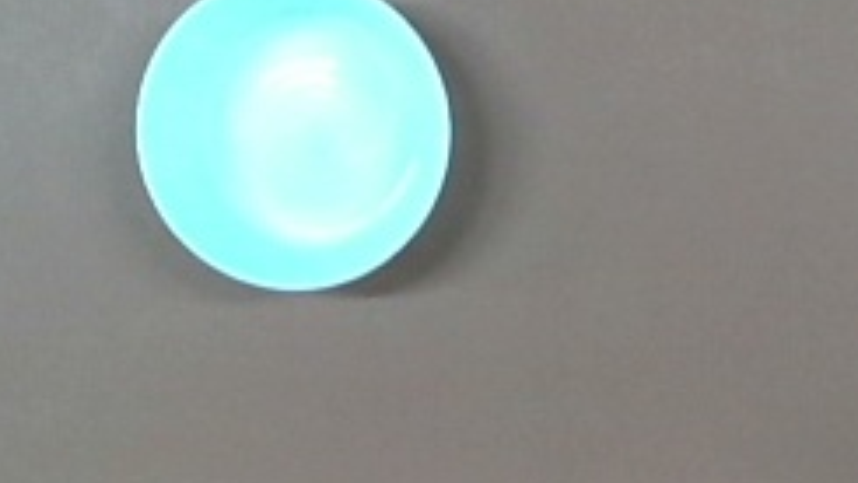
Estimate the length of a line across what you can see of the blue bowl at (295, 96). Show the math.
Physical size: about 11.8 cm
Edges: (138, 131), (450, 131)
Size in pixels = 450 - 138 = 312 px
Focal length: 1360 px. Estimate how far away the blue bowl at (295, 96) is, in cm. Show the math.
Distance = focal length * physical size / size in pixels = 1360 * 11.8 / 312 = 51.4 cm
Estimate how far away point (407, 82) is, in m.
0.529
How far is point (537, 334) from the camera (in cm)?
55.2
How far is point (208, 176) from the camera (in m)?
0.534
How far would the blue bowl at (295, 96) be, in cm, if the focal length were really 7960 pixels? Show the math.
Distance = focal length * physical size / size in pixels = 7960 * 11.8 / 312 = 301.1 cm
